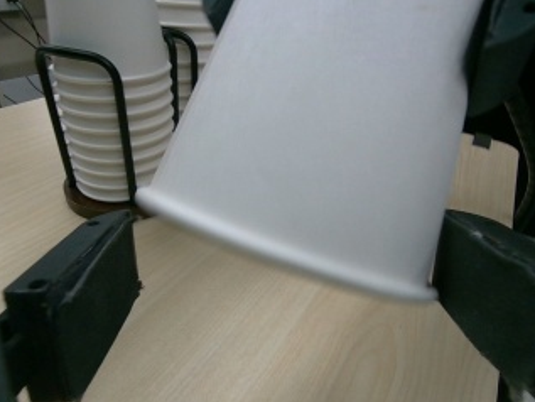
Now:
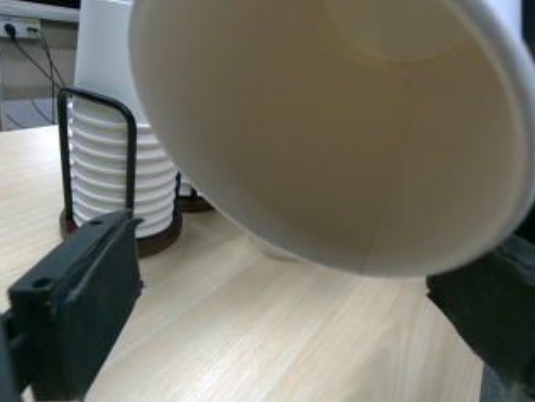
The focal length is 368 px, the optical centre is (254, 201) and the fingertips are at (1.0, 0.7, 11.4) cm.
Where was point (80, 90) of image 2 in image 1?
[56, 47]
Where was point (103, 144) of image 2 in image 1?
[92, 103]
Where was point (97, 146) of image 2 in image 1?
[85, 106]
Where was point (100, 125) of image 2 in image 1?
[85, 83]
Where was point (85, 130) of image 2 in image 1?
[70, 91]
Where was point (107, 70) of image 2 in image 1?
[82, 22]
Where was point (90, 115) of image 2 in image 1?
[73, 74]
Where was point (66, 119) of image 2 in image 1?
[50, 82]
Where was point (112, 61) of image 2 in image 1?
[86, 13]
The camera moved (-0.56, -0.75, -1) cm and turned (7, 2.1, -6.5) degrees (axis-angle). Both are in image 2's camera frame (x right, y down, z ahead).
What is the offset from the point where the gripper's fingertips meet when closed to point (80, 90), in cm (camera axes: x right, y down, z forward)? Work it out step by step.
Same point in image 1: (56, 47)
Lens distortion: small
Corrected for the turn = (56, 47) rotated by (-7, -2.1, 6.5) degrees = (64, 74)
Disparity in x = 64 − 80 = -16 px
Pixels from centre = 64 − 254 = -190 px
Depth = (focal length × move right − pixels from centre × move ahead) / disparity = (368 × (-0.56) − (-190) × (-1)) / (-16) = (-206.08 − 190) / (-16) = -396.08 / (-16) = 24.8 cm
Right of the camera ≈ -11.9 cm
Down from the camera ≈ -7.5 cm
From the fingertips = (right, down, depth) − fingertips = (-11.9, -7.5, 24.8) − (1.0, 0.7, 11.4) = (-12.9, -8.2, 13.4) cm
Between the fingers? no
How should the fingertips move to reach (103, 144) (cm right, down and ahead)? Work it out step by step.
Same point in image 1: (92, 103)
Lens distortion: small, but the point shifts too little to triangulate reliably
Estimated depth ≈ 26.1 cm
Right of the camera = (x − centre x) × depth / focal length = (103 − 254) × 26.1 / 368 = -10.7 cm
Down from the camera = (y − centre y) × depth / focal length = (144 − 201) × 26.1 / 368 = -4.0 cm
From the fingertips = (right, down, depth) − fingertips = (-10.7, -4.0, 26.1) − (1.0, 0.7, 11.4) = (-11.7, -4.7, 14.7) cm
Between the fingers? no
